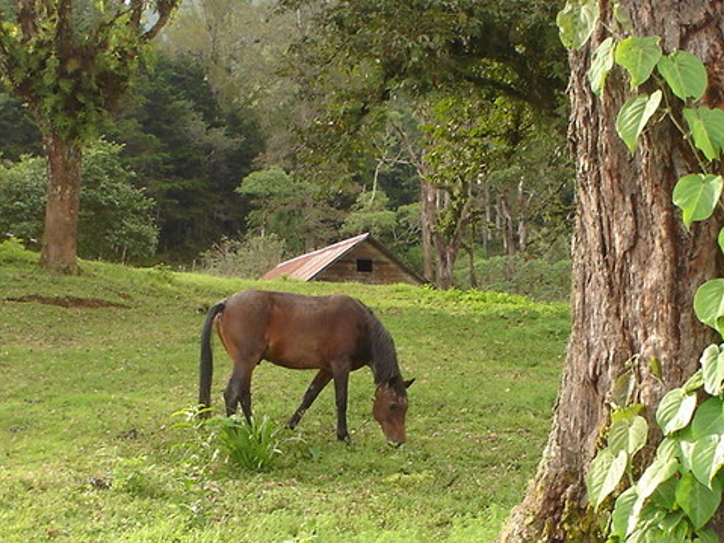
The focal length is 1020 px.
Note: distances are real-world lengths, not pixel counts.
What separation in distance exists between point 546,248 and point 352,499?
1450 inches

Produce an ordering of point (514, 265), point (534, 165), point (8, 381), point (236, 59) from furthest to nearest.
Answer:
point (236, 59) > point (514, 265) > point (534, 165) > point (8, 381)

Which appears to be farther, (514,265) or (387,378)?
(514,265)

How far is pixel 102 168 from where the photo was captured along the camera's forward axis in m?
35.2

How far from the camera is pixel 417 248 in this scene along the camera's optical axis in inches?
1903

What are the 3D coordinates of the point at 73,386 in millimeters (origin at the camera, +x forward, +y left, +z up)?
(11521, 3289, -1314)

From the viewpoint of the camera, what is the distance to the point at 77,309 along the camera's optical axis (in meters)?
18.0

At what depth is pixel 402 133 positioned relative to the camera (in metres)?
31.2

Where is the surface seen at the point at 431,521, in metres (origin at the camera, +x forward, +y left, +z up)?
(6.37, -0.44, -1.58)

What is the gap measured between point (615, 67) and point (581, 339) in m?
1.00

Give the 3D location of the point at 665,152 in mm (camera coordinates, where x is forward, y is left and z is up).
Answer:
(3384, -999, 389)

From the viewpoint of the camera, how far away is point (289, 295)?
9429 mm

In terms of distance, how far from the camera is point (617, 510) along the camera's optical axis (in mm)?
3287

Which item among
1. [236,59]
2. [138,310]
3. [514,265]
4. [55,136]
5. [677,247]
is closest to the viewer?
[677,247]

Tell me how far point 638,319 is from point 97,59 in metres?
20.2

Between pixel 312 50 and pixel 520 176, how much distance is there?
14.9m

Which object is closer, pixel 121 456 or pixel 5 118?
pixel 121 456

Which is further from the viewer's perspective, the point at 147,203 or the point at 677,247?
the point at 147,203

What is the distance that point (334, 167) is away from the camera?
64.9ft

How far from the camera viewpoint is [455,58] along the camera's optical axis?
1745 cm

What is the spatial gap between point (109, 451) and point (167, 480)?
1209 millimetres

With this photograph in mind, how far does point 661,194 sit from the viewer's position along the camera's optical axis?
3.42m

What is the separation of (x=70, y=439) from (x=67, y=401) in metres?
1.85
